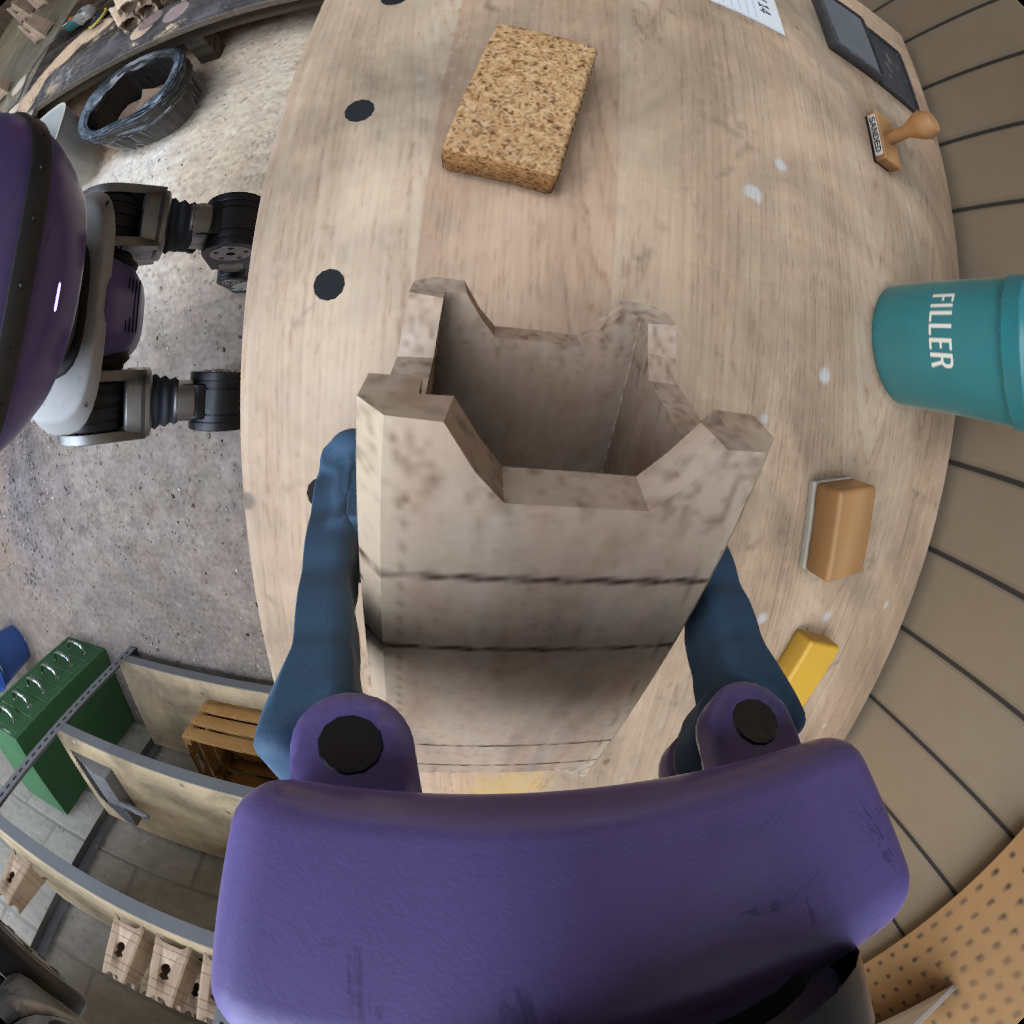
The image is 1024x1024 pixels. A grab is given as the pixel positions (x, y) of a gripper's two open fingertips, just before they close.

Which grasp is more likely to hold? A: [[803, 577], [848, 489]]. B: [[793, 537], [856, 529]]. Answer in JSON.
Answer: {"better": "B", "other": "finger_hits_object"}

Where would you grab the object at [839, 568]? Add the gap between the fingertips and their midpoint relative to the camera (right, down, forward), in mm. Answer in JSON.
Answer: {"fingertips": [[813, 577], [833, 465]], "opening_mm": 89, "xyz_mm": [237, 9, 270]}

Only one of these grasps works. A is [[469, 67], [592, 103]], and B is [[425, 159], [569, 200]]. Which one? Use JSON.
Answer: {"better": "A", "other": "off_balance"}

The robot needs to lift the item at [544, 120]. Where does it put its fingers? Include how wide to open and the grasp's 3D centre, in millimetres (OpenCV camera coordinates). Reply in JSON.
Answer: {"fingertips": [[451, 95], [589, 129]], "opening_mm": 84, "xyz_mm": [5, -232, 174]}

